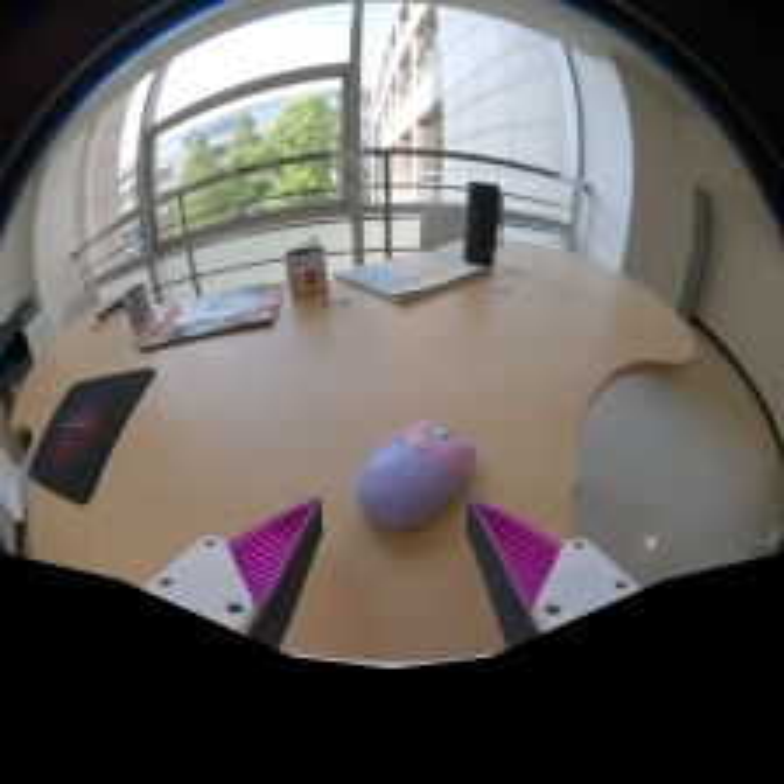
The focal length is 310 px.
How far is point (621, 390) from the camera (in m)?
1.703
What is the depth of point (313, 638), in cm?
13.5
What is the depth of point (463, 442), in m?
0.230
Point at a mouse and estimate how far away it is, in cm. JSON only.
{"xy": [418, 470], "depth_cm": 20.0}
